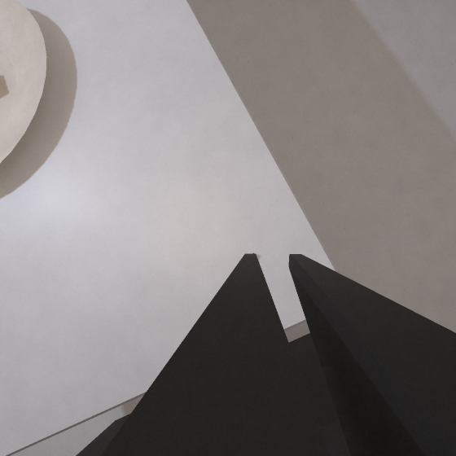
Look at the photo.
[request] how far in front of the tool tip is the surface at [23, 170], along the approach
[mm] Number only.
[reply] 173
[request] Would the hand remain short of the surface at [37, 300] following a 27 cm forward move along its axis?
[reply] Nope.
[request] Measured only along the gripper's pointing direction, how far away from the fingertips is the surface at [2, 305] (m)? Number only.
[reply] 0.113
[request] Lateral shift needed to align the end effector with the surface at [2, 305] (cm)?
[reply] 23.4 to the left
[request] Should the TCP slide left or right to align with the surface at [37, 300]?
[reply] left
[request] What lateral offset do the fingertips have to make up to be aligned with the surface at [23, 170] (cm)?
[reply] 23.3 to the left
